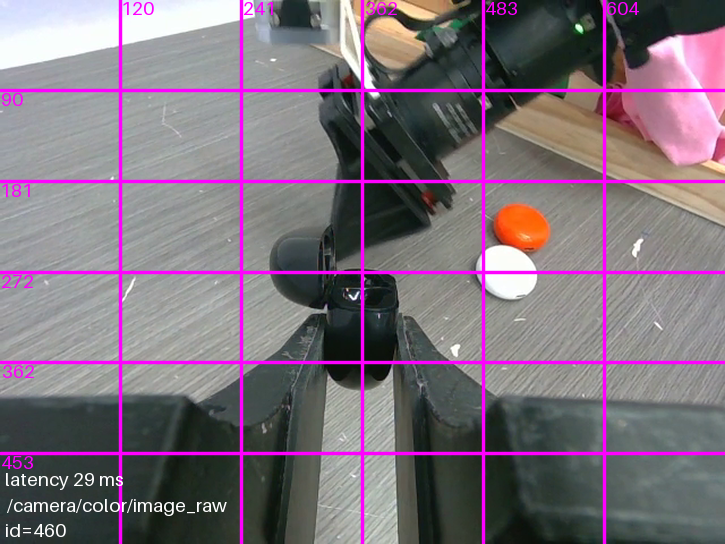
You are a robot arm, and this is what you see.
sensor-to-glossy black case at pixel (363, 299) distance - 12.8 cm
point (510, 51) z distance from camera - 22.2 cm
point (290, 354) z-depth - 10.5 cm
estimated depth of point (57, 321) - 29.3 cm
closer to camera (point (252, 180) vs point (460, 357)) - Point (460, 357)
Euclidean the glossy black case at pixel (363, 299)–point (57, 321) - 26.4 cm
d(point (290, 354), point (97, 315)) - 25.5 cm
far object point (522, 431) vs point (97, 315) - Point (97, 315)
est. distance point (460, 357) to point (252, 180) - 23.9 cm
